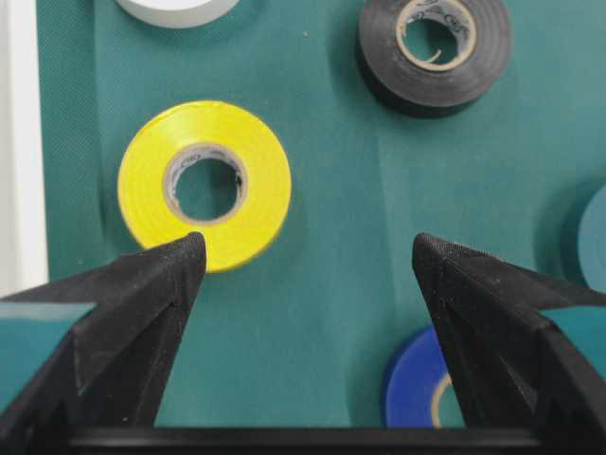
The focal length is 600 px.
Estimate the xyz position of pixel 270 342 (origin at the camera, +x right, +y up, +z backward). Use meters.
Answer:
(-0.010, -0.053, -0.270)

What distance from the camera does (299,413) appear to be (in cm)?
26.5

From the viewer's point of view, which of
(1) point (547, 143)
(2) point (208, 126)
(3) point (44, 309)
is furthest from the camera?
(1) point (547, 143)

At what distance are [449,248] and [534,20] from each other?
0.665 ft

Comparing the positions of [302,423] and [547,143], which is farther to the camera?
[547,143]

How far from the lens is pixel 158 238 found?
256 mm

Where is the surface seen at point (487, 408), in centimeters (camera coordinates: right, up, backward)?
(4.0, -3.8, -12.4)

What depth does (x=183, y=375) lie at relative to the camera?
0.27 m

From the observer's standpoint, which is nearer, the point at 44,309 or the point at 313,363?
the point at 44,309

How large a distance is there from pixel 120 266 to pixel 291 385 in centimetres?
15.5

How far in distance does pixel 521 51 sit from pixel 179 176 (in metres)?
0.18

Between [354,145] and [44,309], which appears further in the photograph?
[354,145]

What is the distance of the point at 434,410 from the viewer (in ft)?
0.83

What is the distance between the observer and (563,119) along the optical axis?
29.0cm

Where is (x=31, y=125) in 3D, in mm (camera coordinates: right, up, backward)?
(-103, 39, -237)

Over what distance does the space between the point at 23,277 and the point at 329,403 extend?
0.452 feet

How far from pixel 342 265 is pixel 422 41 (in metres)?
0.12

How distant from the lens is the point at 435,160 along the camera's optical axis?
0.934 ft

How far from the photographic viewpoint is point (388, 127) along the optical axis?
0.29 meters

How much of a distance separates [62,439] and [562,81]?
28.1cm

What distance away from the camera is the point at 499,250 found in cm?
28.0

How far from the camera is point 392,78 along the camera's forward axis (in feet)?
0.89

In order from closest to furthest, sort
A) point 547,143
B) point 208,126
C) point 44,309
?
point 44,309 < point 208,126 < point 547,143
